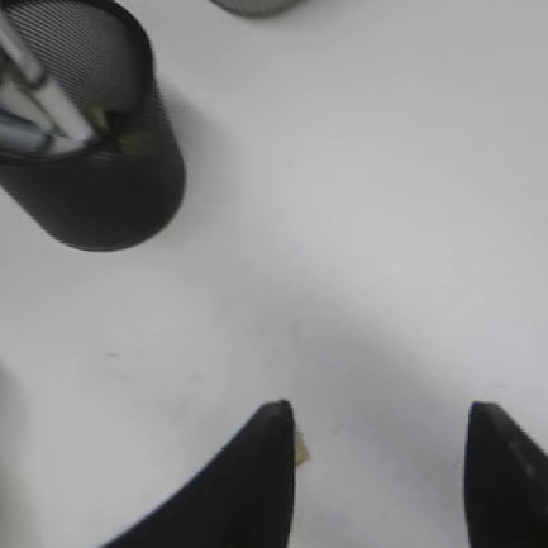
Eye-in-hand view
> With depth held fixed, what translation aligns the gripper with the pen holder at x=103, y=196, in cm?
left 11.5 cm, up 1.4 cm
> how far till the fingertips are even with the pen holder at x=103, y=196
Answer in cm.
16.1 cm
